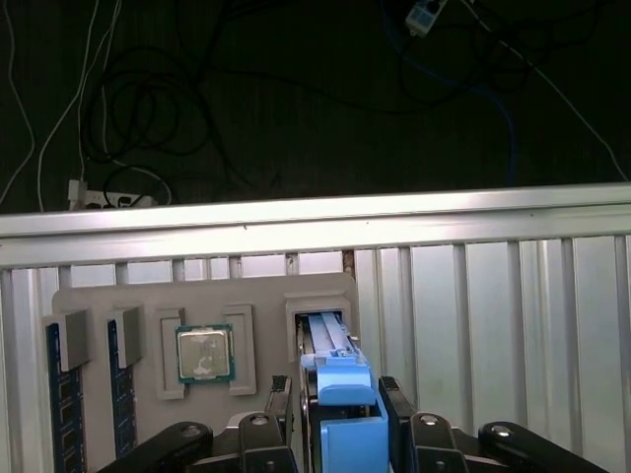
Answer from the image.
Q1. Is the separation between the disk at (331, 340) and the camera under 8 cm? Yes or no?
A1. No

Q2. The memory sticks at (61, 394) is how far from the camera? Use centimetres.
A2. About 24.3 cm

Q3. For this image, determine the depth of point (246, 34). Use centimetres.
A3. About 109.7 cm

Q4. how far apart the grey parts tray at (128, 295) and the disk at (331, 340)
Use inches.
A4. About 6.4 in

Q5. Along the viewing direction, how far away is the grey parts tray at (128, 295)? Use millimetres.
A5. About 265 mm

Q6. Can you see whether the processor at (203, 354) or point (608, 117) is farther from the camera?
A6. Point (608, 117)

